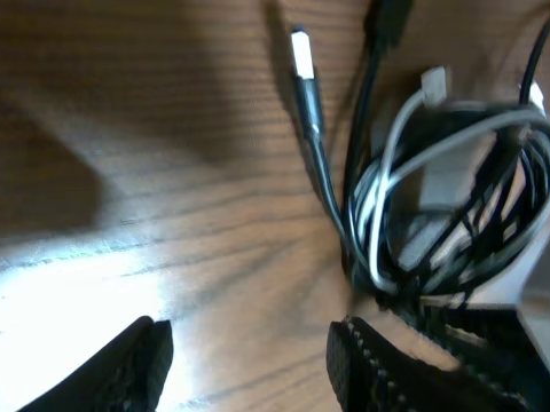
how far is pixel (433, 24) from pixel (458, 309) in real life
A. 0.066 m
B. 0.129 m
B
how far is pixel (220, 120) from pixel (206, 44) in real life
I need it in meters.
0.024 m
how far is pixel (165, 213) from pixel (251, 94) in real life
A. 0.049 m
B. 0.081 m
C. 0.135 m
A
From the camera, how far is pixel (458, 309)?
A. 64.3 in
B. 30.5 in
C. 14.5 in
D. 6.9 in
D
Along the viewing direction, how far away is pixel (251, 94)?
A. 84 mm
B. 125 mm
B
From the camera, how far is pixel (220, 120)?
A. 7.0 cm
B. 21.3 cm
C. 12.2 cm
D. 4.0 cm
C
